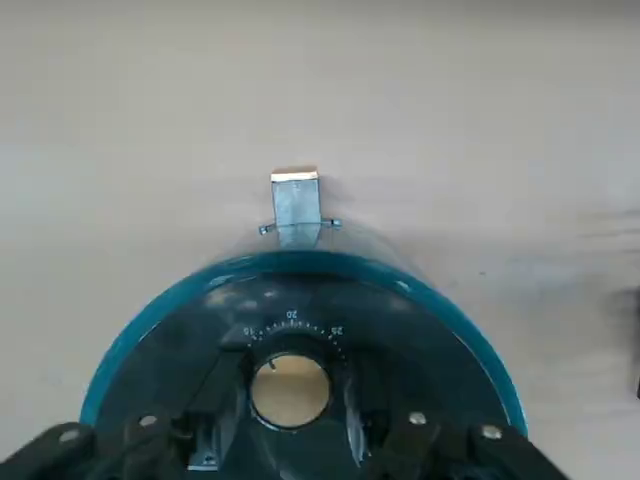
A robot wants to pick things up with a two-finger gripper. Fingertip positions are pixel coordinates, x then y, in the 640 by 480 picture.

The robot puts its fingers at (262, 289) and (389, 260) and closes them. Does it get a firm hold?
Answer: No

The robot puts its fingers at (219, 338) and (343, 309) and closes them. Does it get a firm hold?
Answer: No

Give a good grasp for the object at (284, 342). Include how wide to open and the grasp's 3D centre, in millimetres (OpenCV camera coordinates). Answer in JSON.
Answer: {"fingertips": [[227, 361], [356, 382]], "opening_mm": 56, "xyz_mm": [-13, 55, 165]}

